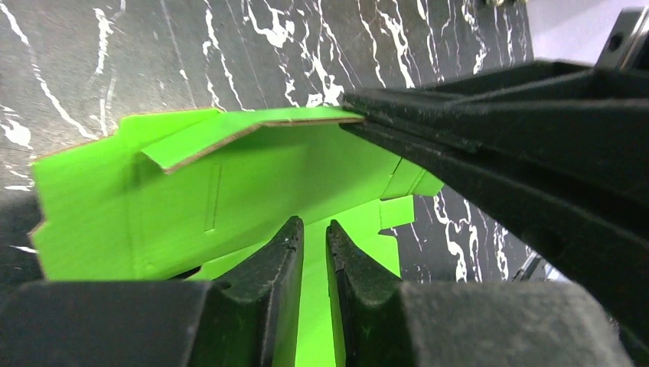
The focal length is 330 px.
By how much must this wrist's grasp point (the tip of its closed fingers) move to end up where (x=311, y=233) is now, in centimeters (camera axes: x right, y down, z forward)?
(-0.2, 0.9, 3.9)

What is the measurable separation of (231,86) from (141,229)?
0.095 meters

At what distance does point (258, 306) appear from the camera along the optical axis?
0.053 m

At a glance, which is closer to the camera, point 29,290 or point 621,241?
point 29,290

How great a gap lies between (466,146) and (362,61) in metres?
0.174

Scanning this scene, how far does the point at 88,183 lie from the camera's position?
8.7cm

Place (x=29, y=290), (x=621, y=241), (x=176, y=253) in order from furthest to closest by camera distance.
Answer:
(x=176, y=253), (x=621, y=241), (x=29, y=290)

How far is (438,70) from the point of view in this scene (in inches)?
12.81

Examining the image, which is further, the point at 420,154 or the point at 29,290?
the point at 420,154

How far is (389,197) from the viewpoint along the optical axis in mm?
226

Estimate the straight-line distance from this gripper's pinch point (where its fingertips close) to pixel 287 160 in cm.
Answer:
3.3

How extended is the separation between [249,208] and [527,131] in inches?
4.07

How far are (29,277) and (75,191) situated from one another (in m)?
0.060

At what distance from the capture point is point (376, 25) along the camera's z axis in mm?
262

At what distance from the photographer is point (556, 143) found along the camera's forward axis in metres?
0.078

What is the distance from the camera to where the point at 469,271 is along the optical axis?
1.140ft

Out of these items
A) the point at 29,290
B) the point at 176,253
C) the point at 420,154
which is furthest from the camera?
the point at 176,253

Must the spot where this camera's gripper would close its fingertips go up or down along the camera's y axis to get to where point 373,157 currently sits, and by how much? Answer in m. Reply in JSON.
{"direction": "up", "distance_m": 0.033}

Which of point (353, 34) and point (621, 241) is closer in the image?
point (621, 241)

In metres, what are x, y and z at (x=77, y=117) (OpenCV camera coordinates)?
(-0.095, -0.027, 0.129)

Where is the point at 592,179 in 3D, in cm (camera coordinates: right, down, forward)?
(6.1, -0.2, 7.3)

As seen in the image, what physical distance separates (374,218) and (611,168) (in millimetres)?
156

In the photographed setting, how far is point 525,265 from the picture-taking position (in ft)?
1.514

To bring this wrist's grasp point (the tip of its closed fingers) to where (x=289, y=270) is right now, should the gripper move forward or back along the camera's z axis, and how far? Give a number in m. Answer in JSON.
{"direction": "back", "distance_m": 0.050}

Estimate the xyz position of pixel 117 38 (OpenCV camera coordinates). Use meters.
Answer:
(-0.086, -0.063, 0.140)

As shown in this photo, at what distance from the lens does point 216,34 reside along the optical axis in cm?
17.0

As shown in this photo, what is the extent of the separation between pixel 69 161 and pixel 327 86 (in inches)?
6.61
